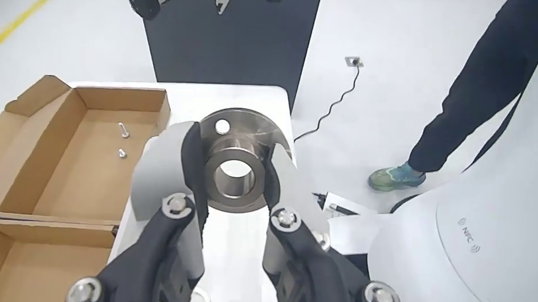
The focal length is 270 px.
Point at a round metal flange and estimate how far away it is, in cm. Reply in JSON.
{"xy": [234, 134], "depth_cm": 12.9}
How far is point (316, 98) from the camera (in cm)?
177.3
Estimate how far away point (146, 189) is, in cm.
9.6
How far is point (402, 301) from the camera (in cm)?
35.6
